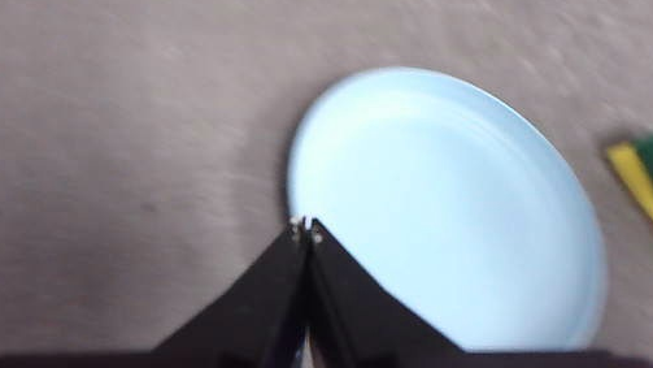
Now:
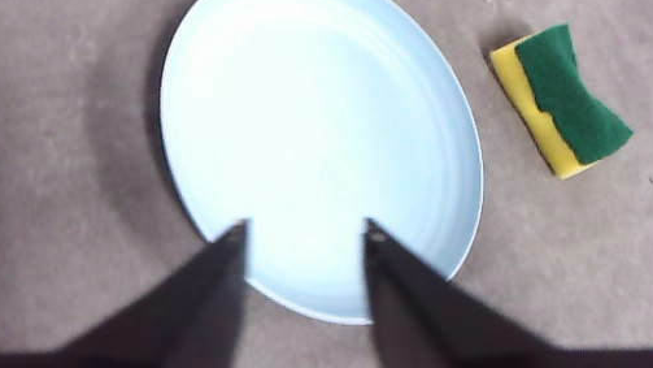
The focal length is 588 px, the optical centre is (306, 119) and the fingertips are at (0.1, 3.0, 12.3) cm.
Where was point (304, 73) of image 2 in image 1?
[419, 162]
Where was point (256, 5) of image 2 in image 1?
[376, 104]
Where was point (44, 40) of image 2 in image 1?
[205, 127]
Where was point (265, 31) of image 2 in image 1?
[383, 126]
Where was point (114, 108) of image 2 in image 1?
[254, 182]
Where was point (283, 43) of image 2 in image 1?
[399, 136]
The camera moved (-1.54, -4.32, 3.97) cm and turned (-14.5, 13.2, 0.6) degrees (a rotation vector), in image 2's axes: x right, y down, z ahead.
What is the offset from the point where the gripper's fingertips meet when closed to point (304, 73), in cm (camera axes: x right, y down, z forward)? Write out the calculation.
In image 1: (419, 162)
Lens distortion: small
Without the rotation = (419, 162) rotated by (14.5, -13.2, -0.6) degrees = (282, 11)
Shift in y = 11 - 73 = -62 px
Pixels from centre = 11 - 119 = -108 px
Depth = (focal length * move down - pixels from centre * move ahead) / shift = (588 * (-4.32) - (-108) * 3.97) / (-62) = (-2540.16 - (-428.76)) / (-62) = -2111.4 / (-62) = 34.1 cm
Right of the camera = (x - centre x) * depth / focal length = (304 - 306) * 34.1 / 588 = -0.1 cm
Down from the camera = (y - centre y) * depth / focal length = (73 - 119) * 34.1 / 588 = -2.7 cm
Offset = (right, down, depth) - fingertips = (-0.1, -2.7, 34.1) - (0.1, 3.0, 12.3) = (-0.2, -5.7, 21.8) cm
Between the fingers? no
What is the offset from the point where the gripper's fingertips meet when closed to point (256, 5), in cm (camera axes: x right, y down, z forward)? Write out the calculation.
In image 1: (376, 104)
Lens distortion: small
Without the rotation = (376, 104) rotated by (14.5, -13.2, -0.6) degrees = (238, -50)
Shift in y = -50 - 5 = -55 px
Pixels from centre = -50 - 119 = -169 px
Depth = (focal length * move down - pixels from centre * move ahead) / shift = (588 * (-4.32) - (-169) * 3.97) / (-55) = (-2540.16 - (-670.93)) / (-55) = -1869.23 / (-55) = 34.0 cm
Right of the camera = (x - centre x) * depth / focal length = (256 - 306) * 34.0 / 588 = -2.9 cm
Down from the camera = (y - centre y) * depth / focal length = (5 - 119) * 34.0 / 588 = -6.6 cm
Offset = (right, down, depth) - fingertips = (-2.9, -6.6, 34.0) - (0.1, 3.0, 12.3) = (-3.0, -9.6, 21.7) cm
Between the fingers? no
